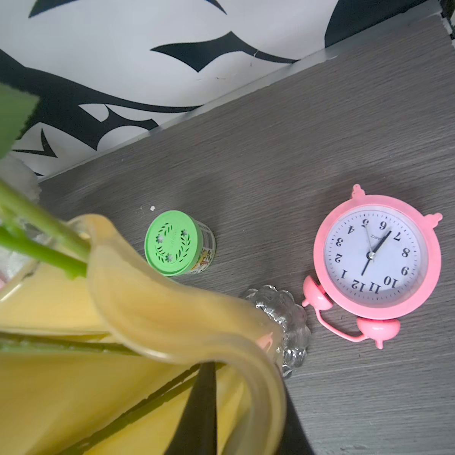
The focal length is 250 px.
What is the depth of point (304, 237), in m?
0.289
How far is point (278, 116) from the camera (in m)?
0.326
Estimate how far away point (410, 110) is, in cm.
28.0
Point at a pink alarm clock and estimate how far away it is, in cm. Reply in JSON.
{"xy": [377, 254], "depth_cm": 23.9}
